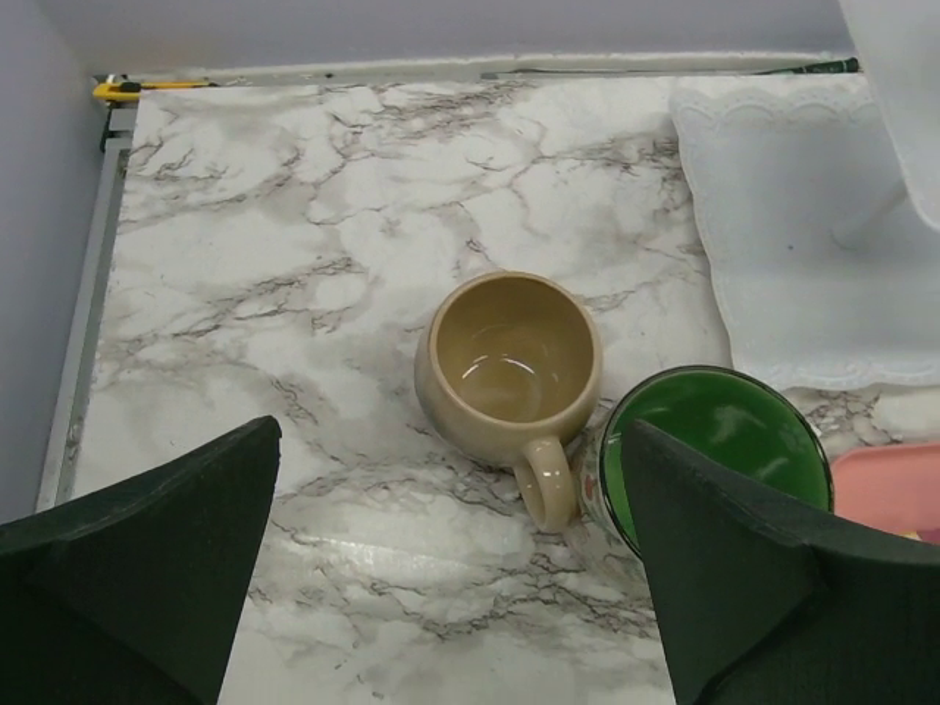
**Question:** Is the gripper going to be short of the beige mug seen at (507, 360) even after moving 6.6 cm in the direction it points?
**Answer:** yes

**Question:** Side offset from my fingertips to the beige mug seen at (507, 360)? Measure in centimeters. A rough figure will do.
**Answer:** 3 cm right

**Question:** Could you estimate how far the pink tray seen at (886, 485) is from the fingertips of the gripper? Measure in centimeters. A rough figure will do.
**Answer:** 34 cm

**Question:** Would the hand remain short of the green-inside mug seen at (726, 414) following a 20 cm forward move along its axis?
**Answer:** no

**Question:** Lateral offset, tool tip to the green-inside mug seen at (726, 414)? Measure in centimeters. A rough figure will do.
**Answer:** 13 cm right

